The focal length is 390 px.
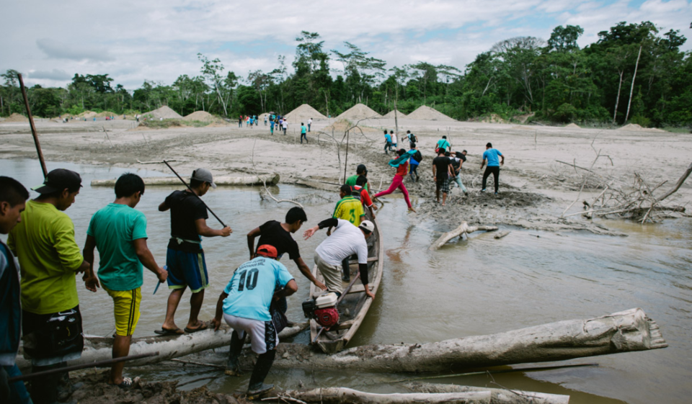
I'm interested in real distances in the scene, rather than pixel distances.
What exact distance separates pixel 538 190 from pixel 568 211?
216 centimetres

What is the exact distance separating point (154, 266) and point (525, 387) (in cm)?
338

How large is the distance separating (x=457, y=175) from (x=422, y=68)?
159 ft

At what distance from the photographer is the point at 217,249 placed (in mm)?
7875

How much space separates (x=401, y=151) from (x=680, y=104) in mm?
30487

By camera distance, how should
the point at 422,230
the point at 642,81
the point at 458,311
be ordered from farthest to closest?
the point at 642,81 > the point at 422,230 > the point at 458,311

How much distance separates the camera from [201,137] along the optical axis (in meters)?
25.0

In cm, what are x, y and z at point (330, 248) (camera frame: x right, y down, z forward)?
(-18, 53, 442)

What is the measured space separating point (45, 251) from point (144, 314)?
2.80 metres

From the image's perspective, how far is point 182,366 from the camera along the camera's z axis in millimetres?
3688

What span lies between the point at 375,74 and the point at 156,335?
53077 mm

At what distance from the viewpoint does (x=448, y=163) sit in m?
9.95

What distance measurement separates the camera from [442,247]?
7988mm

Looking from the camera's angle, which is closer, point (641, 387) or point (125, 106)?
point (641, 387)

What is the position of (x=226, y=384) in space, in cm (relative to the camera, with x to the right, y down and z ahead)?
(-107, 164, 348)

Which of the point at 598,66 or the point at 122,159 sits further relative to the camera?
the point at 598,66

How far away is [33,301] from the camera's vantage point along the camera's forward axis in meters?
2.45

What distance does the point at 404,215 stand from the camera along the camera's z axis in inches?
415

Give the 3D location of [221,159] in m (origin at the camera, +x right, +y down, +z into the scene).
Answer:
(-5.75, -1.97, 17.94)

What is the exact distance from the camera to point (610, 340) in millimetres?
3135

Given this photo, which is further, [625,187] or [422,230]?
[625,187]

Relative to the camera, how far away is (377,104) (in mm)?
47656

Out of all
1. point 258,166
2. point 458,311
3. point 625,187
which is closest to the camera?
point 458,311
